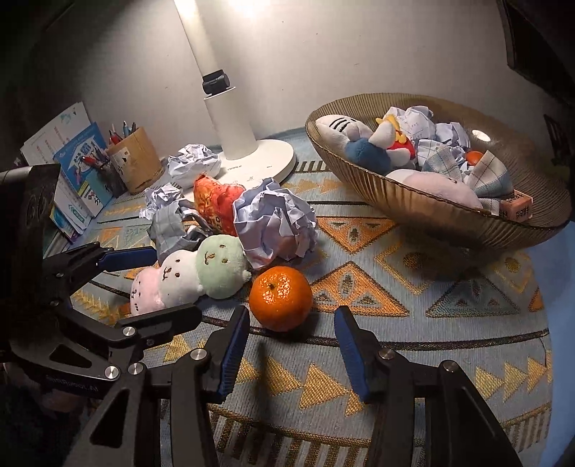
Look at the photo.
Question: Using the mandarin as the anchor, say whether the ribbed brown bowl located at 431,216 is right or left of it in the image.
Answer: right

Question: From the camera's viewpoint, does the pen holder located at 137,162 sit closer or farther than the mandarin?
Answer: farther

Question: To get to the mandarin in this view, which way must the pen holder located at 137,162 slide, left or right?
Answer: right

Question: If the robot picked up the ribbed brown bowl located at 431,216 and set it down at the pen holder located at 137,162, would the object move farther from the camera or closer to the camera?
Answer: farther

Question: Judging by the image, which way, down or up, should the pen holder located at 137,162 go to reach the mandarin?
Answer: down

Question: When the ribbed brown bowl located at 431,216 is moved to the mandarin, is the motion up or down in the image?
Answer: down

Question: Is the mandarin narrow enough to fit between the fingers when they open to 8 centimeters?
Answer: Yes.

